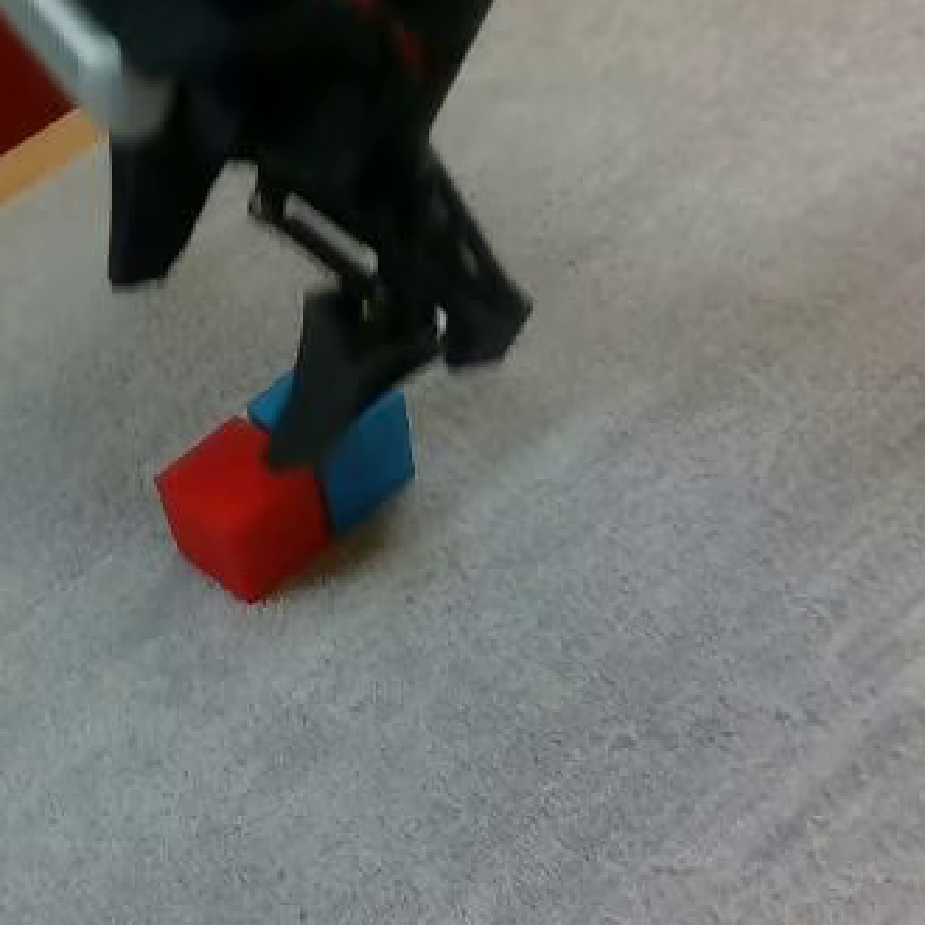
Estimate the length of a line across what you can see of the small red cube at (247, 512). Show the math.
Physical size ≈ 5.4 cm
Edge pixels: (196, 445), (295, 574)
Size in pixels = √((295 - 196)² + (574 - 445)²) = 163 px
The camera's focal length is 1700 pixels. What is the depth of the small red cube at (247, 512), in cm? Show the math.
Depth = focal length · physical size / size in pixels = 1700 · 5.4 / 163 = 56.3 cm
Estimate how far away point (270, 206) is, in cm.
43.8
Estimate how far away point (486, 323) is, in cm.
43.8
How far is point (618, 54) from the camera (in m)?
0.727
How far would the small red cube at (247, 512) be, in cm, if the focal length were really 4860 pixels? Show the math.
Depth = focal length · physical size / size in pixels = 4860 · 5.4 / 163 = 161.0 cm
